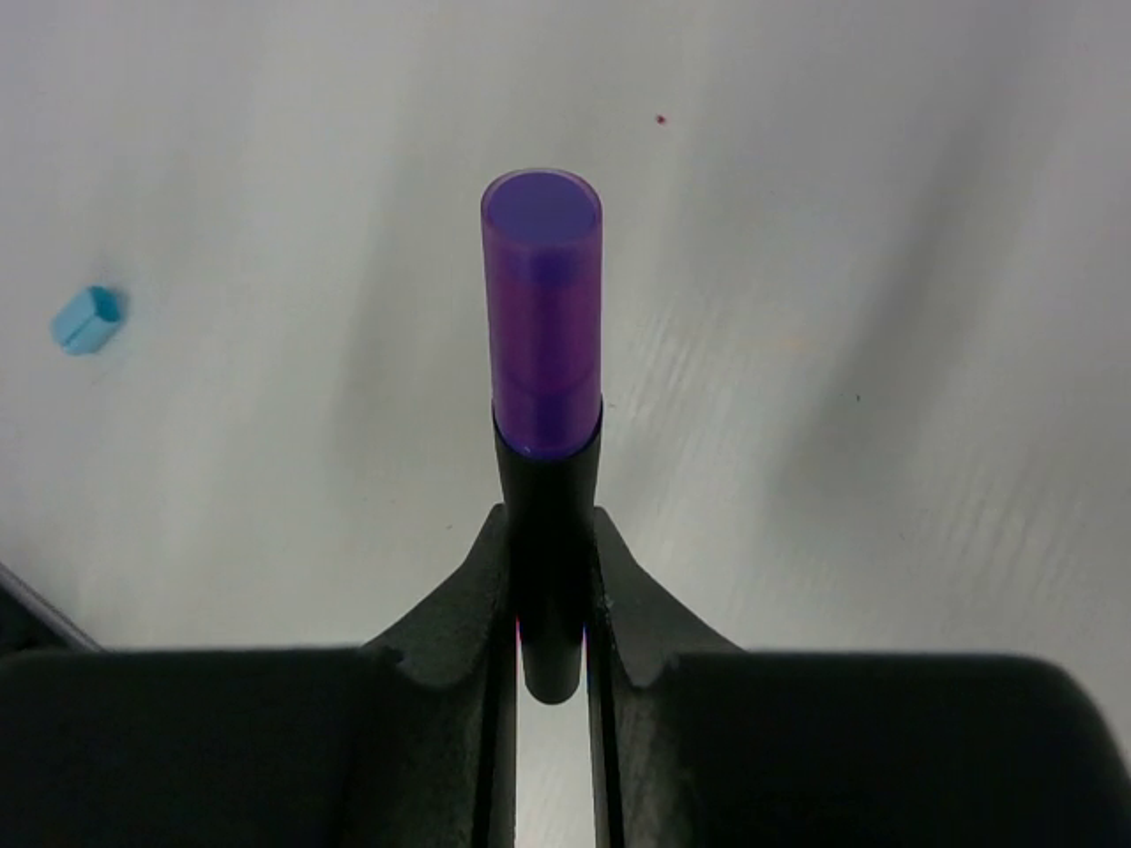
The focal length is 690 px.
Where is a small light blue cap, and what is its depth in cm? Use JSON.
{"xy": [83, 318], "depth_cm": 35.6}
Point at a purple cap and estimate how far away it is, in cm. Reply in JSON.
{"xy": [541, 329], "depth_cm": 8.4}
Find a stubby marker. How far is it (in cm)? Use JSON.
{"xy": [545, 513], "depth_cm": 10.6}
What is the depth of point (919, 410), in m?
0.20
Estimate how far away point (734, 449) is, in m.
0.23
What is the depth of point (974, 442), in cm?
19.7
